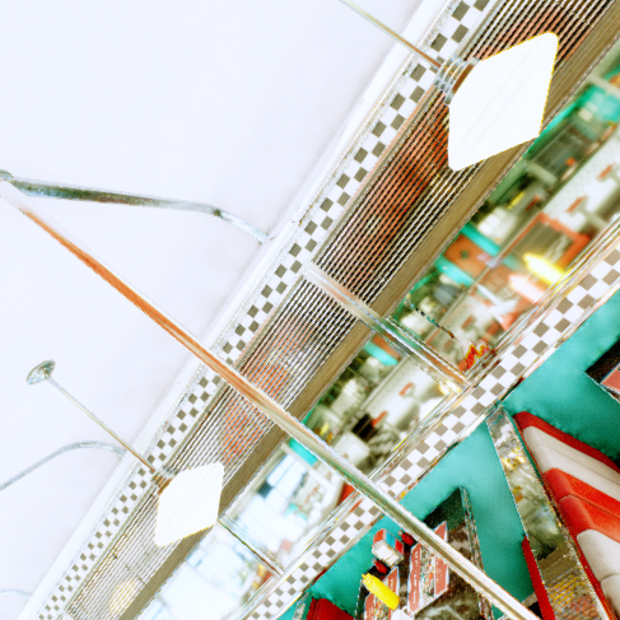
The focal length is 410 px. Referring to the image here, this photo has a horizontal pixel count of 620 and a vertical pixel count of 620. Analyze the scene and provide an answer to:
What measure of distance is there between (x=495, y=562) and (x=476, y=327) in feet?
5.06

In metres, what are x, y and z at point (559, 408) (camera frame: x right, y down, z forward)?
(1.43, 0.56, 2.34)

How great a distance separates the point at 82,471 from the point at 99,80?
9.68 feet

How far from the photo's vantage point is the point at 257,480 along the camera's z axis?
9.78ft

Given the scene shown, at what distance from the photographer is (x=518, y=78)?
1.08 meters

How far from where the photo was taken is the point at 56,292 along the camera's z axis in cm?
167

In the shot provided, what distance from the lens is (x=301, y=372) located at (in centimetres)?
267

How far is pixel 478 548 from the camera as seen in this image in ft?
6.81

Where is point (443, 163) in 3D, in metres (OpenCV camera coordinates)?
(0.73, -0.79, 2.24)

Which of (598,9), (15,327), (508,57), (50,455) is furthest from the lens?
(50,455)

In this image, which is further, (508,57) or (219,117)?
(219,117)

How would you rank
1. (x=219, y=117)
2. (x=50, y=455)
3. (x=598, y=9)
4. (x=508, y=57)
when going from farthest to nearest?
1. (x=50, y=455)
2. (x=598, y=9)
3. (x=219, y=117)
4. (x=508, y=57)

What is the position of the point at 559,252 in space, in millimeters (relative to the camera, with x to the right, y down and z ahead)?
(1355, -309, 2230)

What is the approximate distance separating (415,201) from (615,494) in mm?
1691

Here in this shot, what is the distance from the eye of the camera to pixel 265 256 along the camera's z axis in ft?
8.15

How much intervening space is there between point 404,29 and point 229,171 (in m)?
1.13

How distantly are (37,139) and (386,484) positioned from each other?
8.47ft

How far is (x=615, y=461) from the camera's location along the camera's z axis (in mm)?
2313

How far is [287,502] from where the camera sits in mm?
2954

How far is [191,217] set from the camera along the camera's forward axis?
2208mm

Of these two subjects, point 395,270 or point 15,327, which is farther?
point 395,270

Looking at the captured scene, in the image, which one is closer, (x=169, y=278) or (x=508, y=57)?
(x=508, y=57)

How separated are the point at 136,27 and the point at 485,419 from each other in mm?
2493
